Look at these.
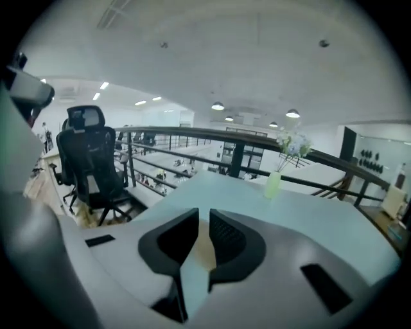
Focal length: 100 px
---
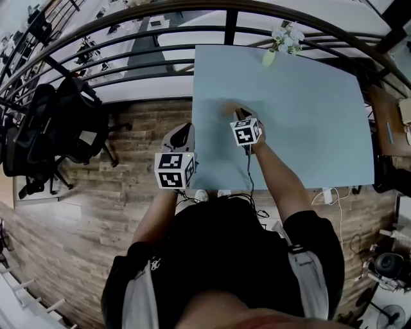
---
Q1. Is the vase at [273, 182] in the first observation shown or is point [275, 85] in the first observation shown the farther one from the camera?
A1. Point [275, 85] in the first observation shown.

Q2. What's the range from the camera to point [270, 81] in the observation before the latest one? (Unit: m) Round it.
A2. About 2.52m.

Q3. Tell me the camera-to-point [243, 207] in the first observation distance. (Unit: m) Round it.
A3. About 0.35m.

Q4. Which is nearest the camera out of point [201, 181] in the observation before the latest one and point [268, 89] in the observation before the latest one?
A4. Point [201, 181] in the observation before the latest one.

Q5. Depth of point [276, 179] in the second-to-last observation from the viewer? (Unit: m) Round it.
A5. About 0.38m.

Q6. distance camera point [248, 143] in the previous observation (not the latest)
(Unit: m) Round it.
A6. About 0.62m.

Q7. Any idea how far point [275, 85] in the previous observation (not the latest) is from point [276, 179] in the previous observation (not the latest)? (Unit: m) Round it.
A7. About 4.37m.

